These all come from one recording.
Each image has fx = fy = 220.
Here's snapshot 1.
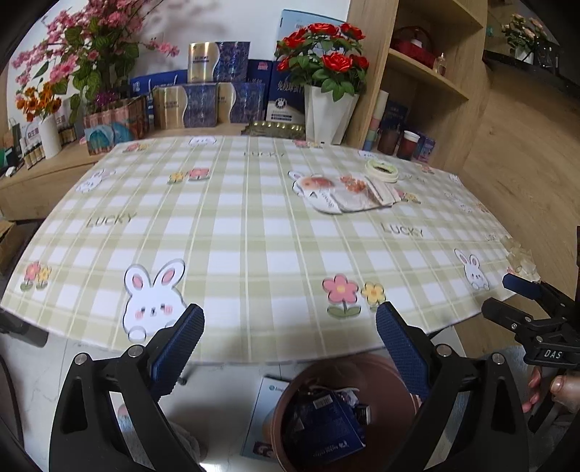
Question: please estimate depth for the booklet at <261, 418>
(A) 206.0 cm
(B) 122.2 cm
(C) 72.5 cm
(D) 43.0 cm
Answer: D

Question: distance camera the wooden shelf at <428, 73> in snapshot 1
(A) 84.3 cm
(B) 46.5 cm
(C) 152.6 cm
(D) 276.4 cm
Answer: B

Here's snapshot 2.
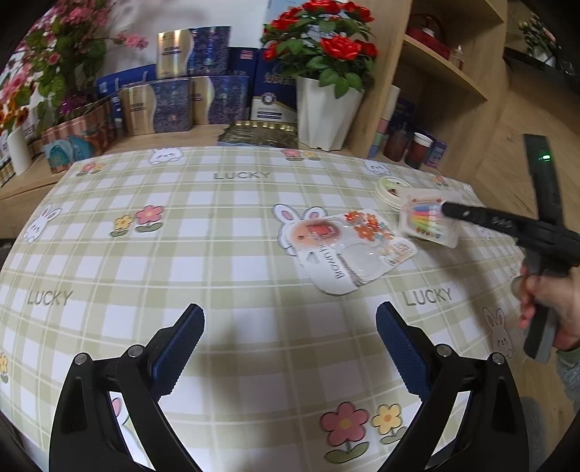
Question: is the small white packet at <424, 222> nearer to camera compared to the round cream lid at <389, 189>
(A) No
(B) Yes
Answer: B

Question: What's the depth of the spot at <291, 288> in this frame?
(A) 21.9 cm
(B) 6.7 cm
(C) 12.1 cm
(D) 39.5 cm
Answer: A

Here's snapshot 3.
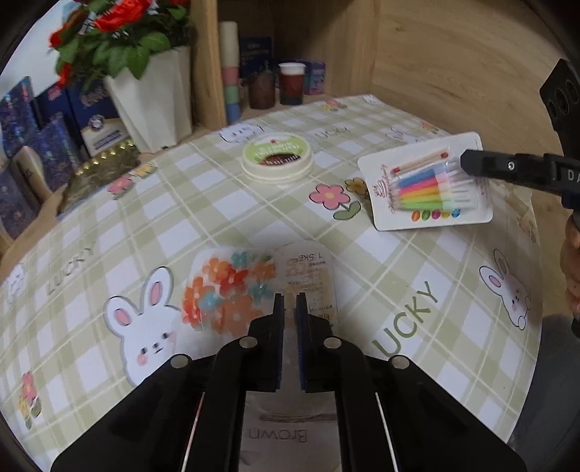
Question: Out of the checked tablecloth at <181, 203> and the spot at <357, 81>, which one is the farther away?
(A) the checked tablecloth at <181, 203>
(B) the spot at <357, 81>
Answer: B

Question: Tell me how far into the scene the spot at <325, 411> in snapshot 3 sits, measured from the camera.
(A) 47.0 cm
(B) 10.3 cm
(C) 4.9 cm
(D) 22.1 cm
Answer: B

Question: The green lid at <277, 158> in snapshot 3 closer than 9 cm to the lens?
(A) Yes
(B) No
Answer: B

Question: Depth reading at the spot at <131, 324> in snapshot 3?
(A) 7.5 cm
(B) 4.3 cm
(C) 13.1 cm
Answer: C

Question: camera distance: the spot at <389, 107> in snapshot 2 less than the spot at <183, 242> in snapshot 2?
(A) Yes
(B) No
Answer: B

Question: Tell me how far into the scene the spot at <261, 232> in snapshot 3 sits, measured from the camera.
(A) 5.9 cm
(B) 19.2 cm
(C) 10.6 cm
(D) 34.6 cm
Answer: B

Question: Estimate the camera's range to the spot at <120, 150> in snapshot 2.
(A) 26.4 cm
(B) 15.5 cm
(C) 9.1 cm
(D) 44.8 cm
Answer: D

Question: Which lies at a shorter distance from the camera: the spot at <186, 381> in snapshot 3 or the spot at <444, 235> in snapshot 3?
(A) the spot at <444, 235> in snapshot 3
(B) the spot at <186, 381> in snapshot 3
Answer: B

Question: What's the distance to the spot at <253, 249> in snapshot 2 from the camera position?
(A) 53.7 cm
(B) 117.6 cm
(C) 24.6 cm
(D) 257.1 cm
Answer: C

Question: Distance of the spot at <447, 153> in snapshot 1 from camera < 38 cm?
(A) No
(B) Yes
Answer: A

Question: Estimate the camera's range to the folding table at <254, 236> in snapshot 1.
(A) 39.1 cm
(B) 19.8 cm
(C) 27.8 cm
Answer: C

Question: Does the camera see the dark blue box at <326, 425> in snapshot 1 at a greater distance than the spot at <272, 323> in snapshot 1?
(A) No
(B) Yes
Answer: B

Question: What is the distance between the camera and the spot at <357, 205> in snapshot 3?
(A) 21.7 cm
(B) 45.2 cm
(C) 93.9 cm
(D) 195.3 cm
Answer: A

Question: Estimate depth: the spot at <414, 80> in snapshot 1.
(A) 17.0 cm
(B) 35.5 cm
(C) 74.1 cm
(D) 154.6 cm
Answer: C

